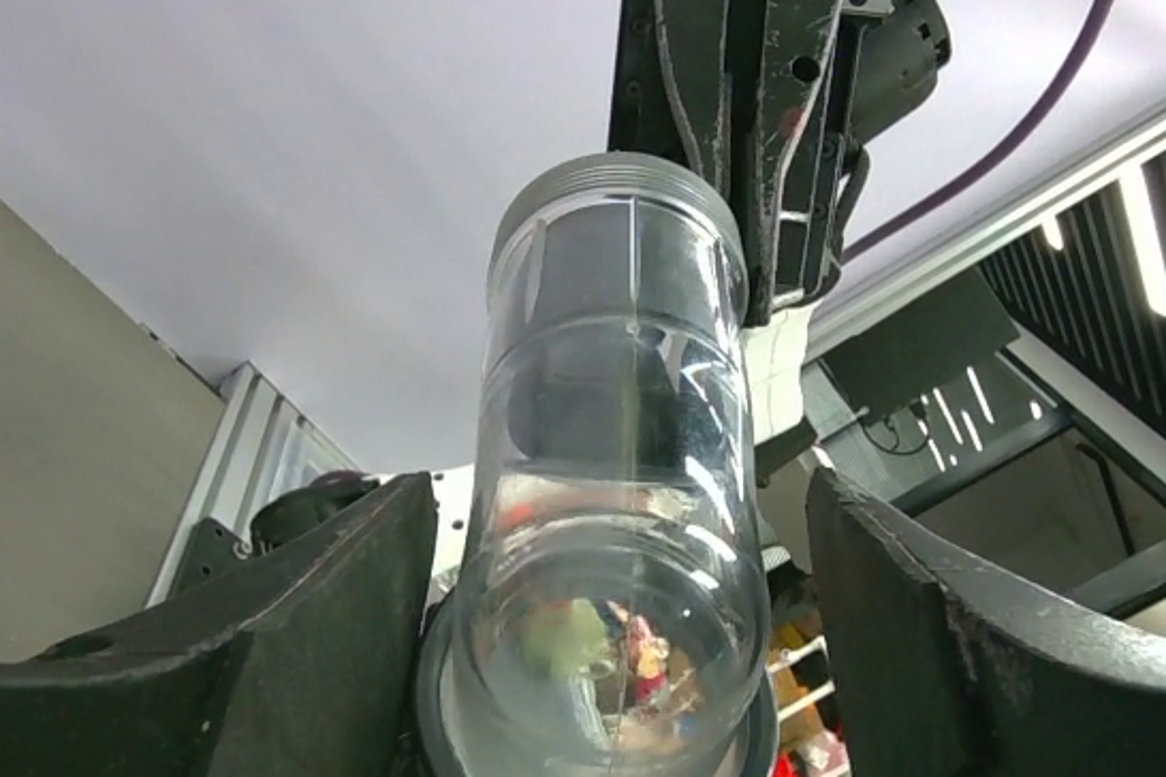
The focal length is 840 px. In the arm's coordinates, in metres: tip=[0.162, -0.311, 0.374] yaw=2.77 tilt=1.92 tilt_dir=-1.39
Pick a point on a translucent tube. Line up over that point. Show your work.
Translucent tube: pixel (609, 628)
Where the gripper would land: (618, 490)
Offset right in the picture ≈ 0.006 m
Offset up in the picture ≈ -0.036 m
Picture right, in the arm's axes = (cos(yaw), sin(yaw)) = (cos(2.77), sin(2.77)) = (-0.932, 0.363)
Picture up, in the arm's axes = (-sin(yaw), cos(yaw)) = (-0.363, -0.932)
Move = offset right × picture right + offset up × picture up = 0.006 × (-0.932, 0.363) + (-0.036) × (-0.363, -0.932) = (0.007, 0.036) m
Goal = tip + move = (0.162, -0.311) + (0.007, 0.036) = (0.169, -0.275) m
Distance to move = √(0.007² + 0.036²) = 0.037 m
Lined up already (within 0.02 m)? 0.037 ≥ 0.02, so no
